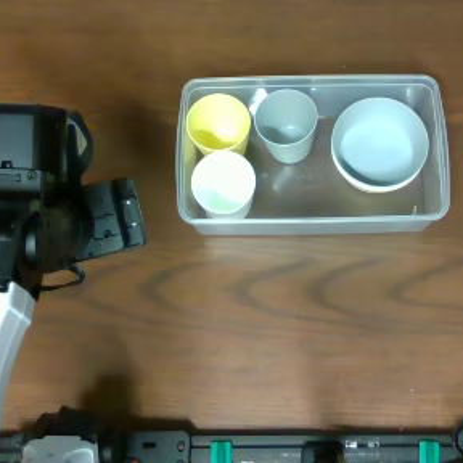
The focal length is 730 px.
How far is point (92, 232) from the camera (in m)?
0.642
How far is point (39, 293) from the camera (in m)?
0.503
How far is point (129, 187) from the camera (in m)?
0.675
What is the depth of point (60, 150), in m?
0.562
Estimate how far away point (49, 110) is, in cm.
55.2
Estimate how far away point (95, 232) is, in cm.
64.8
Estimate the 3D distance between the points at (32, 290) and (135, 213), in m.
0.186
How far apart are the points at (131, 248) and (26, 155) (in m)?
0.168
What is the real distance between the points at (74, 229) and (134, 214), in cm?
8.1
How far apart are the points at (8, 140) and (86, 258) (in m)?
0.157
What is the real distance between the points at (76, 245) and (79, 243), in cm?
0.7
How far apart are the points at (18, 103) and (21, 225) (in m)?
0.108
